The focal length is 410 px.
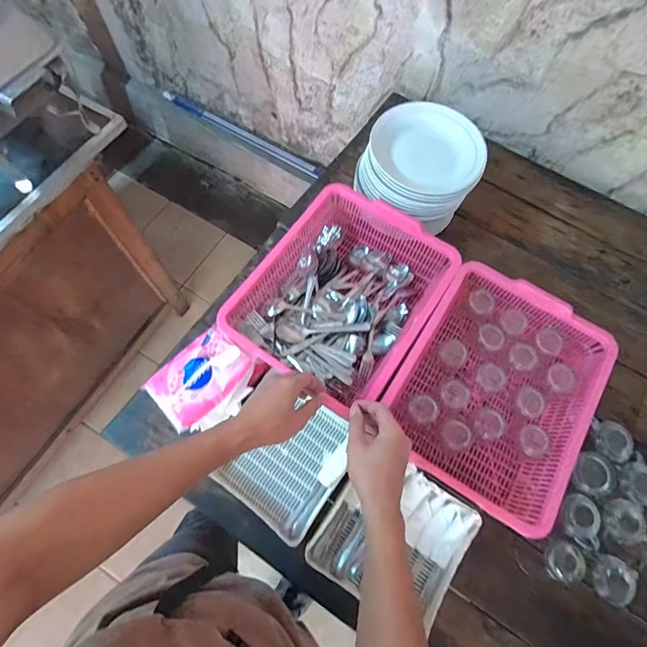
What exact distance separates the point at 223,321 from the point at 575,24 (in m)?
0.88

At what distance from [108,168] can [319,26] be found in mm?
1252

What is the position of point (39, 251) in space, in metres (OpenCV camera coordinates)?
(-0.601, -0.152, 0.858)

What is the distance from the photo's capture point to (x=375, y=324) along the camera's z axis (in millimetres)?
796

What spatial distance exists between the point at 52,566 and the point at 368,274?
66.7 cm

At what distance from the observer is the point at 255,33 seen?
1.24m

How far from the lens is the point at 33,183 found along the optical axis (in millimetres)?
806

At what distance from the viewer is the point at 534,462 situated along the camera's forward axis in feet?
2.33

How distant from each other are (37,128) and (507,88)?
1062 millimetres

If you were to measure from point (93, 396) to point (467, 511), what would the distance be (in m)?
1.16

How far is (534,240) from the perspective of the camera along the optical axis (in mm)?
935

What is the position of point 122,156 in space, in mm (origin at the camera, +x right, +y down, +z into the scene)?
(-955, -792, 1924)

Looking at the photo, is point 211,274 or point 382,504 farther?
point 211,274

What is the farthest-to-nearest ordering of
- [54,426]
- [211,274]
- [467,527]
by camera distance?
[211,274]
[54,426]
[467,527]

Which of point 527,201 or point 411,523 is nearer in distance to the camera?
point 411,523

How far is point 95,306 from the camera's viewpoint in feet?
3.59

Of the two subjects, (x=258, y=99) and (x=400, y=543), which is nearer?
(x=400, y=543)

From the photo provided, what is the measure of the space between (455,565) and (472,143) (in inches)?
29.63

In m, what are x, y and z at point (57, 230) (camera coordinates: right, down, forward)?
(-0.569, -0.198, 0.868)

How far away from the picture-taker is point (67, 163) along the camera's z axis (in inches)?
32.80

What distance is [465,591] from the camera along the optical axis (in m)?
0.67

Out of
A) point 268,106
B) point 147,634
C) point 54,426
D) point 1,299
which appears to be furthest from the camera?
point 268,106

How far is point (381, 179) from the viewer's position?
815 mm
